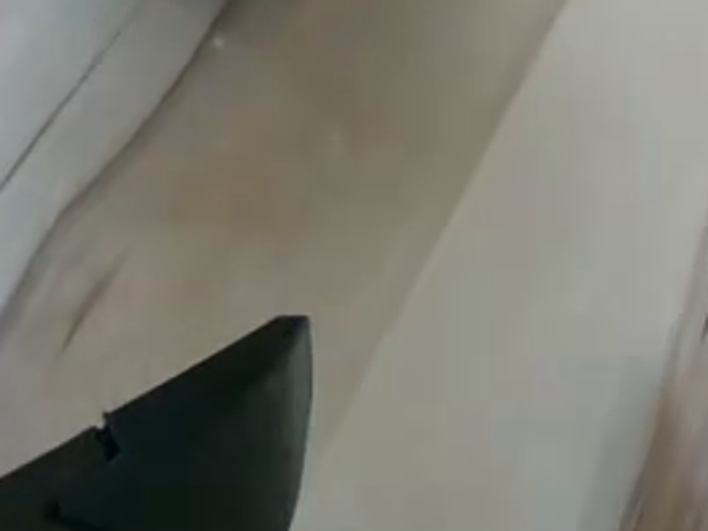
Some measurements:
The camera is separated from the spot at pixel <310, 63> by 156 mm.
The depth at the spot at pixel <308, 95> is 154 mm.
Of the spot at pixel <300, 133> and the spot at pixel <682, 505>, the one farther from the camera is the spot at pixel <300, 133>.
The estimated depth of the spot at pixel <598, 149> from the camera is 146 mm.
Taking depth into account, the spot at pixel <563, 400> and the spot at pixel <33, 451> are 81 mm apart.
